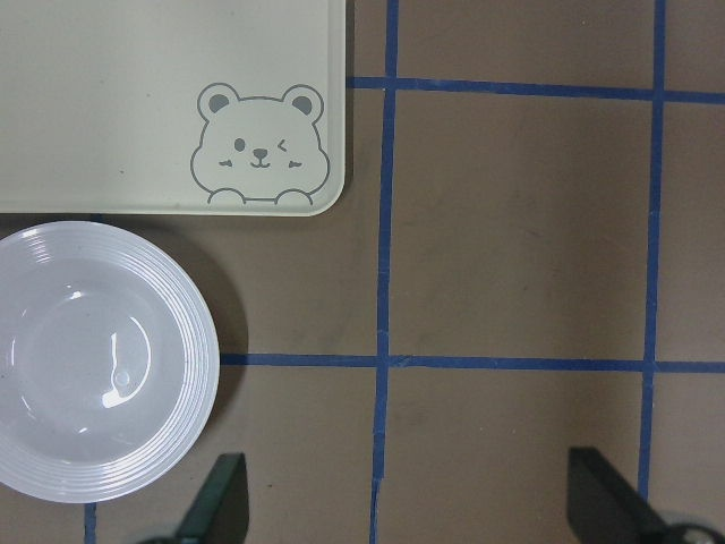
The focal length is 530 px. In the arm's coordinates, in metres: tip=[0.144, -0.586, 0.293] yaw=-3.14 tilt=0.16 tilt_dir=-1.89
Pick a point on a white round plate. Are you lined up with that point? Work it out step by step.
White round plate: at (109, 348)
Spot straight below the gripper: (363, 352)
Gap right in the image ~ -0.214 m
Gap up in the image ~ 0.009 m
Image right, in the arm's axes = (cos(yaw), sin(yaw)) = (cos(-3.14), sin(-3.14)) = (-1.000, -0.002)
Image up, in the arm's axes = (-sin(yaw), cos(yaw)) = (0.002, -1.000)
Move = gap right * image right + gap up * image up = -0.214 * (-1.000, -0.002) + 0.009 * (0.002, -1.000) = (0.214, -0.009) m
Goal = tip + move = (0.144, -0.586) + (0.214, -0.009) = (0.358, -0.595) m
Distance to move = sqrt(0.214**2 + (-0.009)**2) = 0.214 m
Lined up (within 0.02 m)? 0.214 >= 0.02, so no
